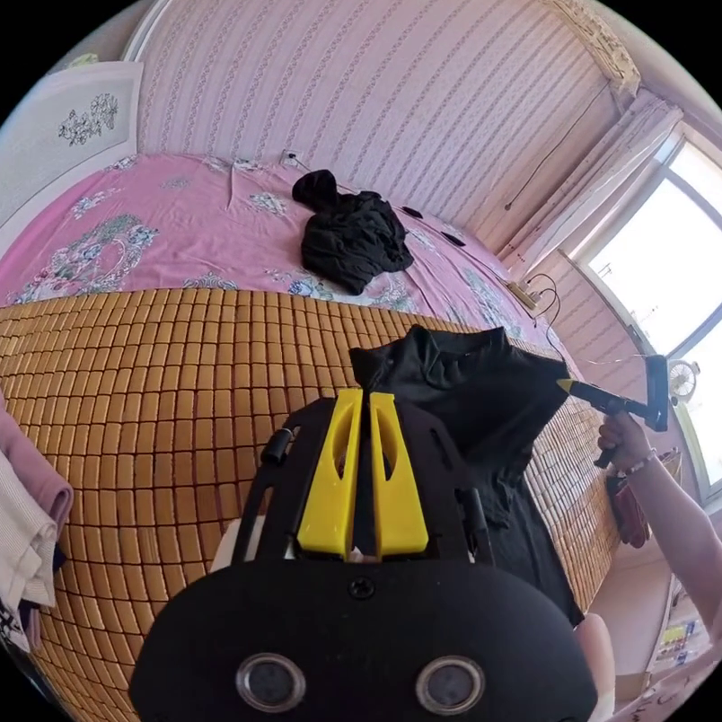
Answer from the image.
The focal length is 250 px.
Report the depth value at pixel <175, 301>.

Roughly 36 centimetres.

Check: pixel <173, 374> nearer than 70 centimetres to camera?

Yep

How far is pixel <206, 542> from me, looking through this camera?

19 centimetres.

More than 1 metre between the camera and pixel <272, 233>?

Nope

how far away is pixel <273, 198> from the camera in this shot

Roughly 76 centimetres.

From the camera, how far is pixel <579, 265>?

Its depth is about 147 centimetres.

